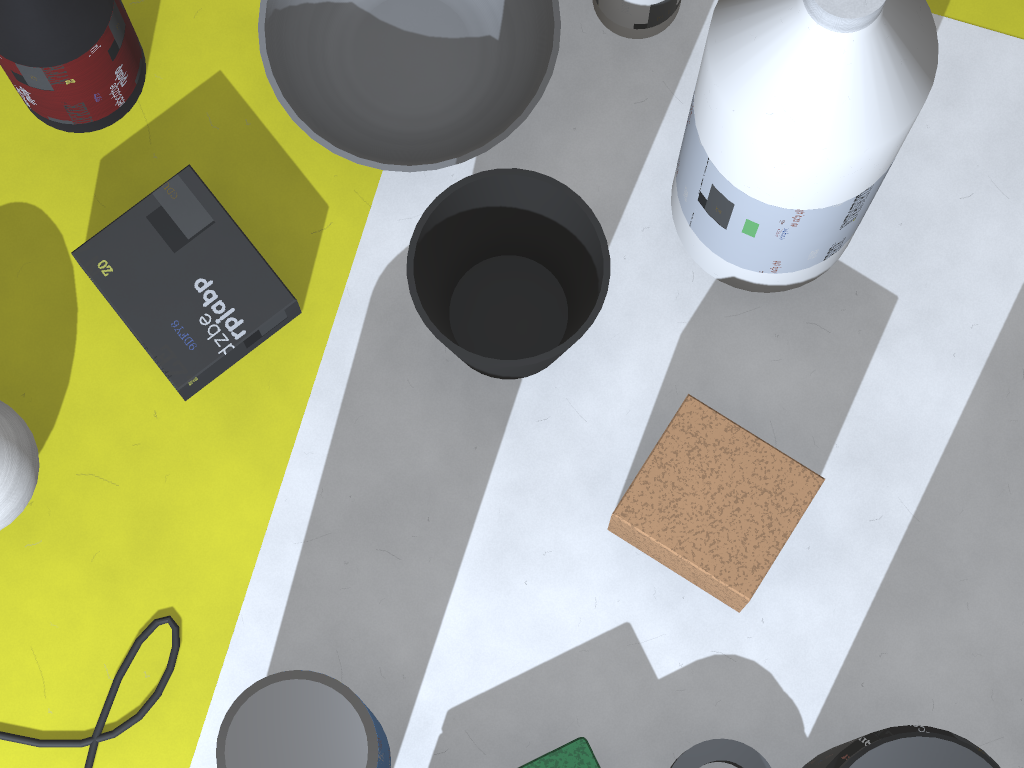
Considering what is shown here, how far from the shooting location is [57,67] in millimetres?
1131

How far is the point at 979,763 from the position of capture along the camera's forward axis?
1023 millimetres

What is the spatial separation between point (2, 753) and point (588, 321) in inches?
13.06

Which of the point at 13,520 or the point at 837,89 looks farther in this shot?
the point at 13,520

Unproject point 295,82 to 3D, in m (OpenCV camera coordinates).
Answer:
(-0.100, -0.140, 1.209)

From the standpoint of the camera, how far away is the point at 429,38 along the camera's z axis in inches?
48.55

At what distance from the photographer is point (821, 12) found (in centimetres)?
91.9

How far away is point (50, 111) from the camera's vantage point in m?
1.198

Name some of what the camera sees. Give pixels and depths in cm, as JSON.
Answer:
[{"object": "box", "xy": [714, 503], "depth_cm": 114.2}]

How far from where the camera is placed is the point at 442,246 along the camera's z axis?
1.160 metres

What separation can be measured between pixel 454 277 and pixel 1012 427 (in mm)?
266

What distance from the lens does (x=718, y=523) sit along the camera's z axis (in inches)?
44.91

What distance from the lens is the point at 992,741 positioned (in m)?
1.177

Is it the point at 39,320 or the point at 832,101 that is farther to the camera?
the point at 39,320

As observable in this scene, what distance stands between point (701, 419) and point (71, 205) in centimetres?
31.5

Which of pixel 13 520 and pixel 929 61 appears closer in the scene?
pixel 929 61

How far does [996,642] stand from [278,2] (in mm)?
441

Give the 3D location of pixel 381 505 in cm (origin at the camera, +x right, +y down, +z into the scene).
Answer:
(-6.0, 5.6, 119.6)
